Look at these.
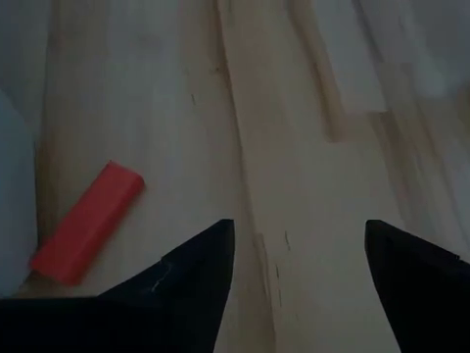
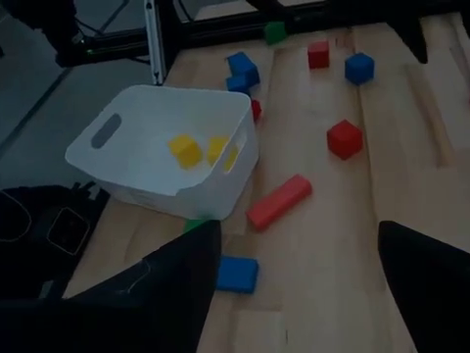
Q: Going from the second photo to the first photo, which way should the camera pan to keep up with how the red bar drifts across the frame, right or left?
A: left
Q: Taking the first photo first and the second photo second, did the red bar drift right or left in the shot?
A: right
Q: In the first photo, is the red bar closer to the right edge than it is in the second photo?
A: no
